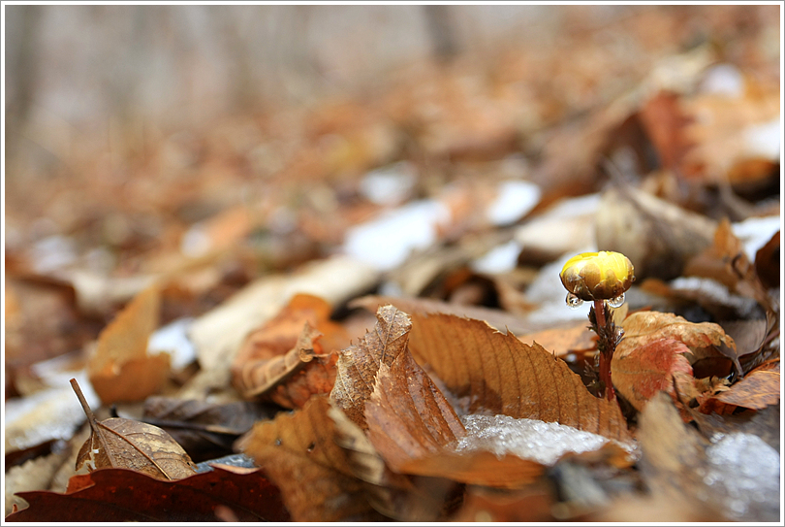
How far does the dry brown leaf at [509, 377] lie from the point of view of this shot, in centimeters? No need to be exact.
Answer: 15 cm
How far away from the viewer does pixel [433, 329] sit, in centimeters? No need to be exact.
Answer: 17 cm
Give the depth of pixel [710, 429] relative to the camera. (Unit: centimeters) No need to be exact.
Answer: 13 cm
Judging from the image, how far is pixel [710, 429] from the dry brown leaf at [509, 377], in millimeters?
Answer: 41 mm
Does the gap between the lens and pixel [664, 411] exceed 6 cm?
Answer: yes
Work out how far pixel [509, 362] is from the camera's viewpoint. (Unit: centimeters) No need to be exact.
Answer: 15 cm
